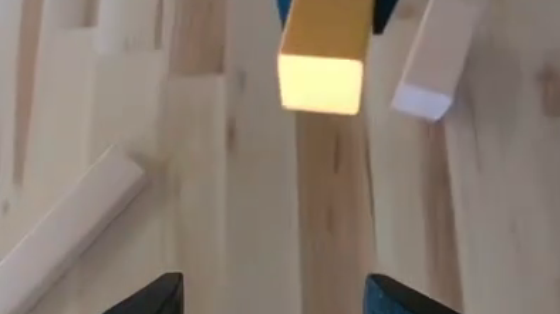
Q: Using a heat-style depth colormap where near is light and far is dark, would the held block at column 323, row 46 or the short plain block at column 435, row 54 be the darker patch? Answer the short plain block at column 435, row 54 or the held block at column 323, row 46.
A: the short plain block
Q: Sliding the held block at column 323, row 46 toward the short plain block at column 435, row 54? Push it left or right, as the camera sees it?
A: right
Q: Which side of the short plain block at column 435, row 54 do I nudge, right or left, so it ends up closer to the middle of the image?
A: right
